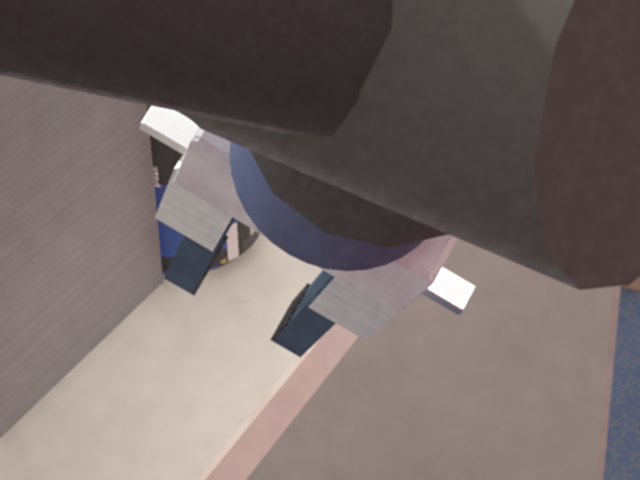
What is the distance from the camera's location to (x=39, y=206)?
0.667m

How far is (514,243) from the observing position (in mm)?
301

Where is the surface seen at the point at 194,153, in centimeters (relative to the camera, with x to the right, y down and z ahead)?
(-3.4, -2.3, 44.5)

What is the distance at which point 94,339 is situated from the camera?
2.396 feet

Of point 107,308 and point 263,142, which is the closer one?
point 263,142

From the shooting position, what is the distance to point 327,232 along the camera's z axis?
1.274 feet

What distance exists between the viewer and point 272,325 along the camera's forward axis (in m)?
0.745

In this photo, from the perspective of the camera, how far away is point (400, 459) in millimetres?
1396

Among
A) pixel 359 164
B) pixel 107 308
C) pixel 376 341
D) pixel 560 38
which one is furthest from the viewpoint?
pixel 376 341

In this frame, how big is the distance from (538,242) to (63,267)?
42.8cm

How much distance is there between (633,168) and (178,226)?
24.7 centimetres

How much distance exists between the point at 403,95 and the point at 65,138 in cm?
39.7

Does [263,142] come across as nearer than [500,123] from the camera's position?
No

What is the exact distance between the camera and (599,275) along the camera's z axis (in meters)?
0.313

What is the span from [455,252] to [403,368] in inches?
5.16

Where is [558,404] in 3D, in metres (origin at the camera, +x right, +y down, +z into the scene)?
(0.186, 0.128, 1.289)

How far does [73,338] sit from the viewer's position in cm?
71.4

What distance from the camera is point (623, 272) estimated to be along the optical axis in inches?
12.61

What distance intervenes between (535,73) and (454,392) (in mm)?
1071

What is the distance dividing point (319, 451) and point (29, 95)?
836mm

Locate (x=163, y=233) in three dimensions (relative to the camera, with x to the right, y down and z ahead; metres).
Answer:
(-0.072, -0.003, 0.761)

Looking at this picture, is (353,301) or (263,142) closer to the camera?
(263,142)

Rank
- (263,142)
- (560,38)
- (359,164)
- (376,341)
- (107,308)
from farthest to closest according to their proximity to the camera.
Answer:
(376,341) > (107,308) > (263,142) > (359,164) > (560,38)
